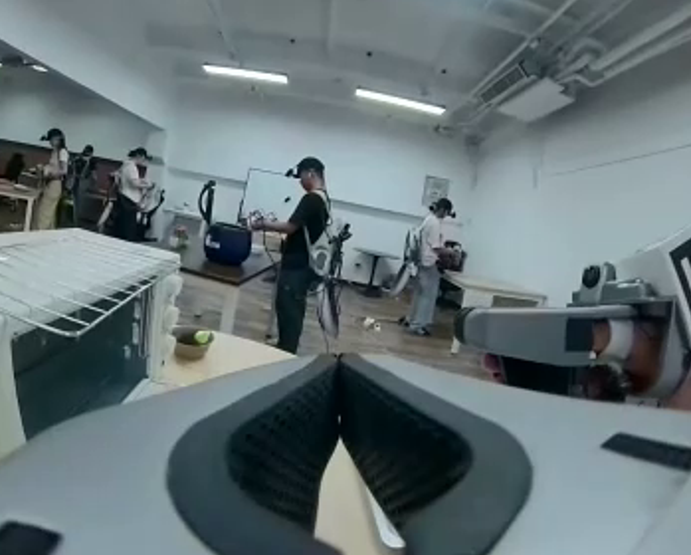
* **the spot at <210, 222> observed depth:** 166 centimeters
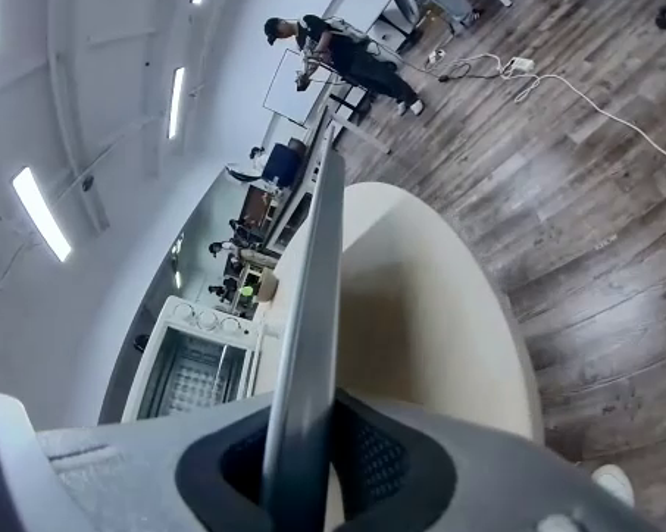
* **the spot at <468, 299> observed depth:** 12 centimeters
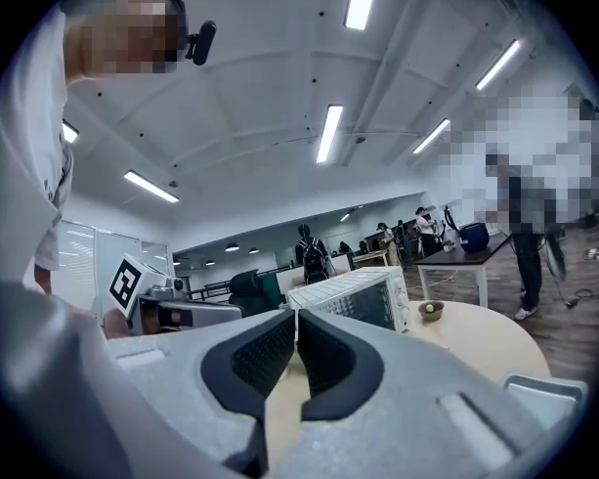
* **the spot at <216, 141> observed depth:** 240 centimeters
